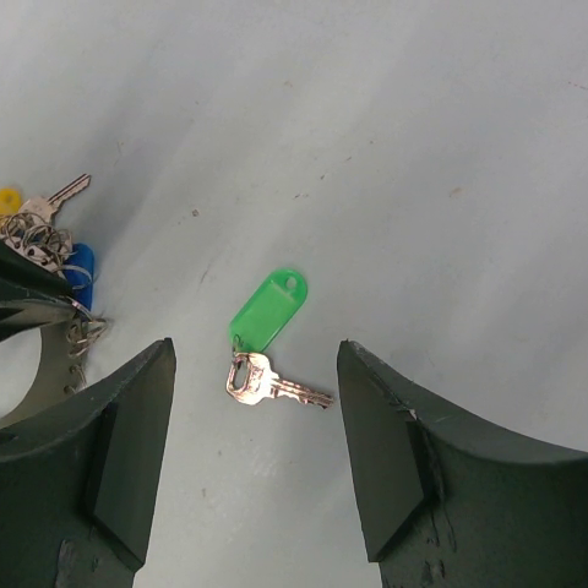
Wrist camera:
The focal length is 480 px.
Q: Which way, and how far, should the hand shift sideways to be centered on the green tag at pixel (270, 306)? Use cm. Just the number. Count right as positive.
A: +0.7
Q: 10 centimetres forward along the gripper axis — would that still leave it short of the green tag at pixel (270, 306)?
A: No
